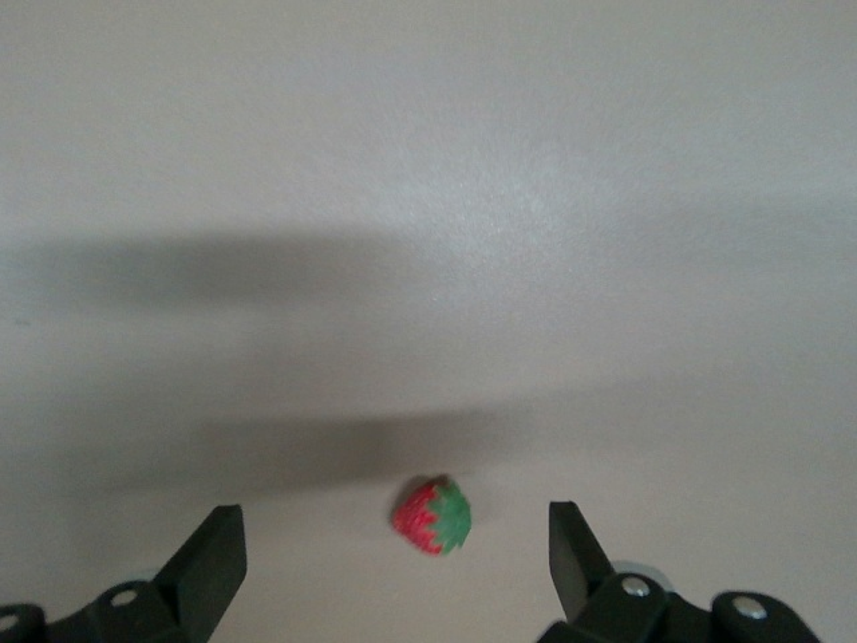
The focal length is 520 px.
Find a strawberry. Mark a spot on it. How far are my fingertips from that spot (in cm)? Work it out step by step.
Where the fingertips would meet: pixel (397, 512), depth ≈ 16.4 cm
Strawberry: pixel (433, 519), depth ≈ 21.9 cm
Forward = object depth − fingertip depth = 21.9 − 16.4 = 5.5 cm
Right of the fingertips ≈ 1.1 cm
Down from the fingertips ≈ 2.3 cm
Distance = √(forward² + right² + down²) = √(5.5² + 1.1² + 2.3²) = 6.1 cm
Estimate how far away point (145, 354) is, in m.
0.218
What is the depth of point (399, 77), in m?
0.213
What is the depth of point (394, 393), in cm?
23.5
